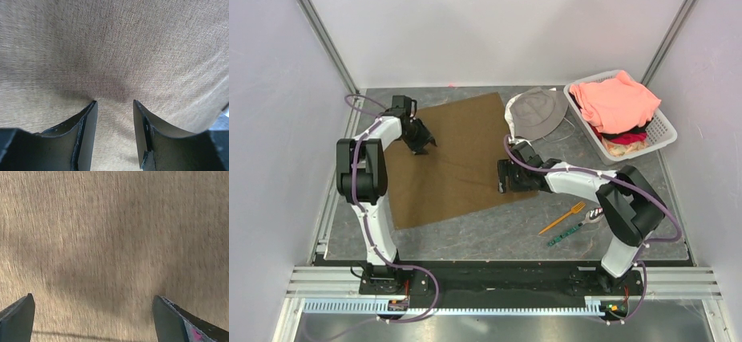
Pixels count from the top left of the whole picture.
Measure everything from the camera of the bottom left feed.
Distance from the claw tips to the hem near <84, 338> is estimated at 4.1 centimetres.
